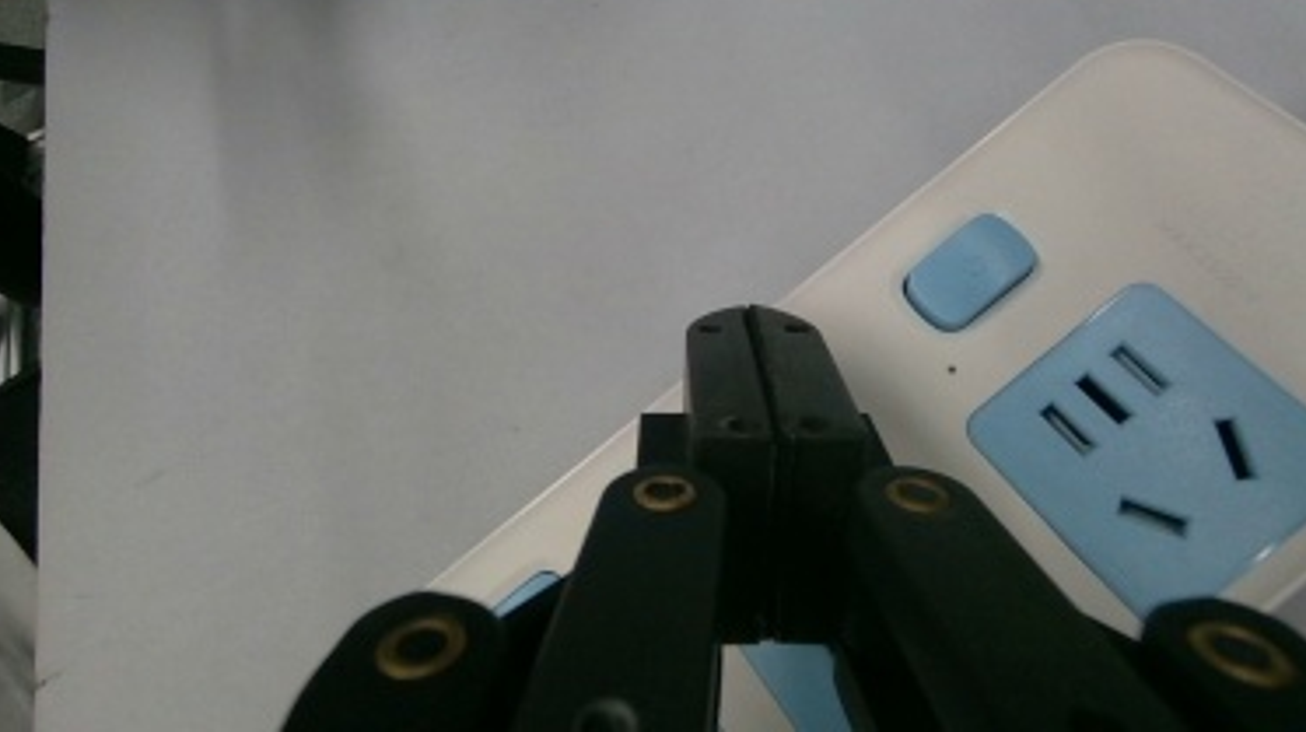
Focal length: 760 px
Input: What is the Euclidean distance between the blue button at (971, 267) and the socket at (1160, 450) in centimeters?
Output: 3.4 cm
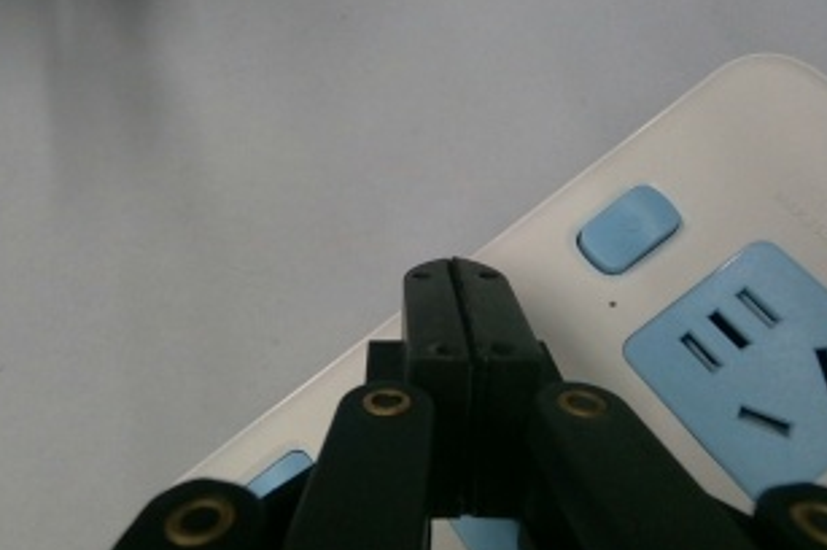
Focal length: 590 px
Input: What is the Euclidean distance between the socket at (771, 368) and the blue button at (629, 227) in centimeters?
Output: 3.3 cm
